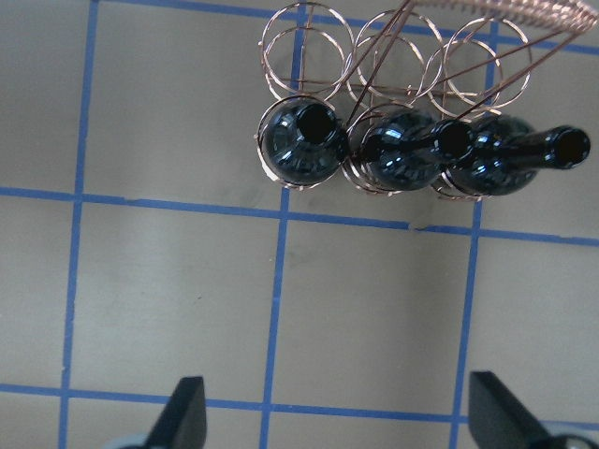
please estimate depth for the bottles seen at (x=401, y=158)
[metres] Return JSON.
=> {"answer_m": 0.340}
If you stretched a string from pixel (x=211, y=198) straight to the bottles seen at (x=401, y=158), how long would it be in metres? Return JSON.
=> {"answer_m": 0.263}
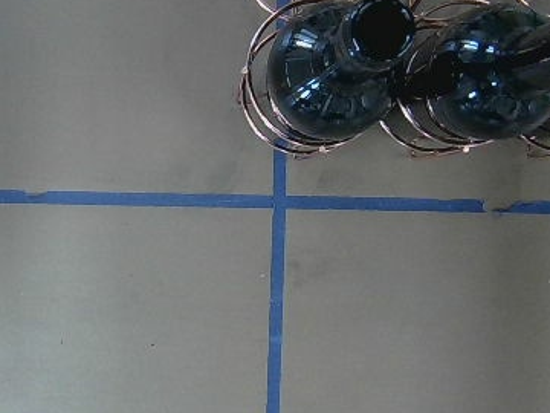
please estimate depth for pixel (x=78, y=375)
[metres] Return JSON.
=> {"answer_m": 0.521}
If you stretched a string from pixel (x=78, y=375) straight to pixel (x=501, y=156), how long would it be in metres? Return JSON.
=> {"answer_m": 0.359}
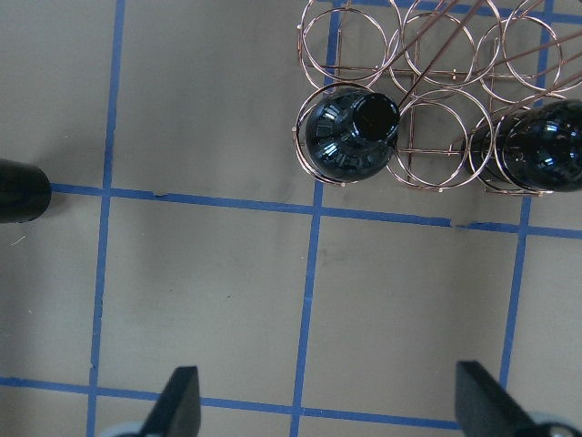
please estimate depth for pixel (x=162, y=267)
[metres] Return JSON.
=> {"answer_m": 0.492}
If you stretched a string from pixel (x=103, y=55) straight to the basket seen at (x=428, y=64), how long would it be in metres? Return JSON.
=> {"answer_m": 0.369}
